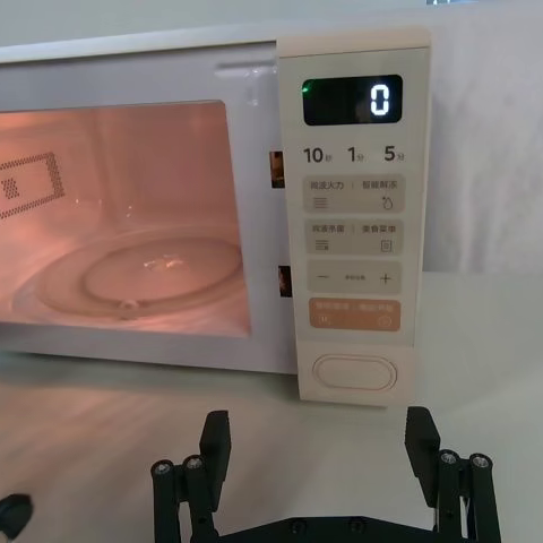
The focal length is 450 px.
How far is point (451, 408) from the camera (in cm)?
33.0
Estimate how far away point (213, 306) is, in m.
0.40
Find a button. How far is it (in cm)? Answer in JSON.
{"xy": [354, 371], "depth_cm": 30.7}
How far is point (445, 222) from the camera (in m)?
0.60
